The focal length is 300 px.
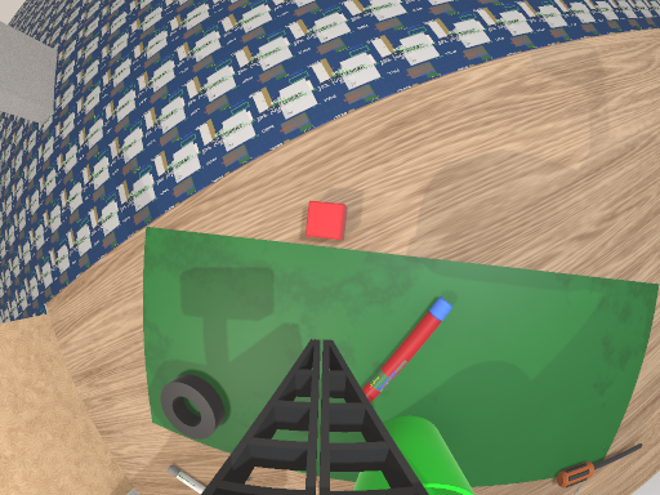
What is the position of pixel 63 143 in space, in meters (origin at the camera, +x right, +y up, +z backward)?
(-1.357, 0.529, -1.067)

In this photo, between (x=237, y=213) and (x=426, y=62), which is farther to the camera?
(x=426, y=62)

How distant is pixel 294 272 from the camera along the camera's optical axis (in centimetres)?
22.6

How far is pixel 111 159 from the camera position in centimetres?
99.9

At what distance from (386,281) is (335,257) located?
0.133ft

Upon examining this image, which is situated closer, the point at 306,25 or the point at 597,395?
the point at 597,395

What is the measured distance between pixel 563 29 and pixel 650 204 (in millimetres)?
1138

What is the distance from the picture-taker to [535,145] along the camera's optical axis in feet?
0.64

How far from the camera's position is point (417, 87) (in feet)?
0.69

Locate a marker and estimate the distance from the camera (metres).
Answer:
(407, 348), 0.202 metres

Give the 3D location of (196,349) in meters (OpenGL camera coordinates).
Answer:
(-0.118, -0.091, -0.241)

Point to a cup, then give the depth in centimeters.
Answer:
[422,459], 14.6 centimeters

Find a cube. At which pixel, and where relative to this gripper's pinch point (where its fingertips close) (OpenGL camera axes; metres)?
(326,219), offset (0.002, 0.065, -0.065)

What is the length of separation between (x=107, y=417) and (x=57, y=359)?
0.675 ft

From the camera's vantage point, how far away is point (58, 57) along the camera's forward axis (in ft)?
3.67

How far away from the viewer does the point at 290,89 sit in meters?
0.88

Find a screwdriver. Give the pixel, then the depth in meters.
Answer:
[587,469], 0.168 meters

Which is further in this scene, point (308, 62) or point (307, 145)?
point (308, 62)

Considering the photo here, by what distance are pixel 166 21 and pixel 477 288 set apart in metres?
1.54

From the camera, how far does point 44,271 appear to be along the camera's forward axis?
109.9 centimetres

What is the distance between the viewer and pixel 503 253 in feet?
0.66
